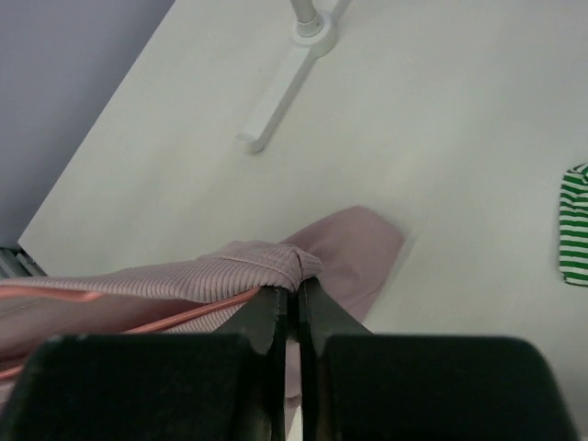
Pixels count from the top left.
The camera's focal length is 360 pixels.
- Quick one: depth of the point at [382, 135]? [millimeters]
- 419 millimeters
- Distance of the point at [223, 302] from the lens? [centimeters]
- 11.8 centimeters
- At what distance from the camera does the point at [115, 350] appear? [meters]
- 0.034 meters
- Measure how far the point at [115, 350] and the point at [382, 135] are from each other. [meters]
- 0.419 meters
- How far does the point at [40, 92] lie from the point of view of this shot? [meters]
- 0.566 meters
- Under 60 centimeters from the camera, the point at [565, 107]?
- yes
